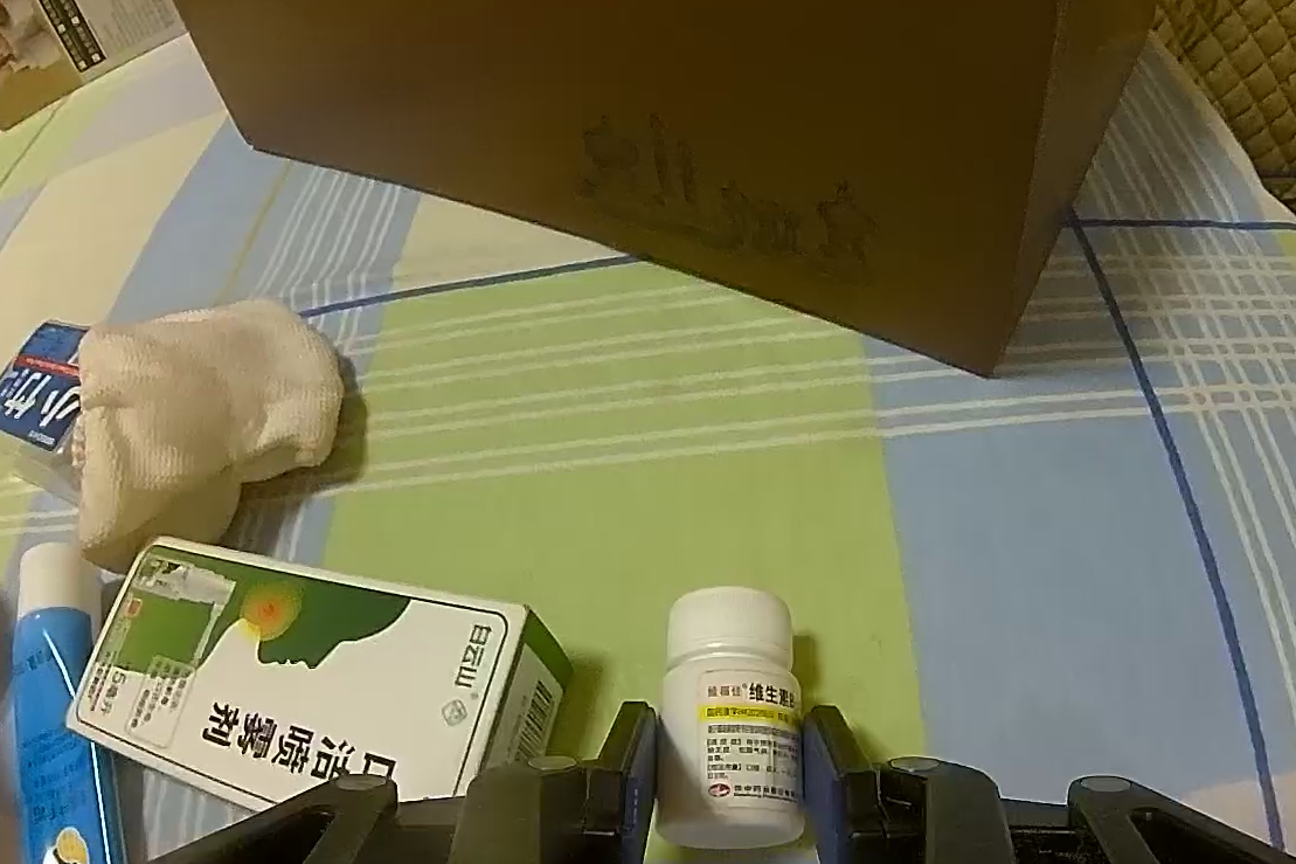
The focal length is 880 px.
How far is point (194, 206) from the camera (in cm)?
31.8
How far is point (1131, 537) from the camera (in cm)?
19.4
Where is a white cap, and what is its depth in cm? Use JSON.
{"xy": [730, 621], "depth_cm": 14.7}
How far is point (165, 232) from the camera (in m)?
0.31
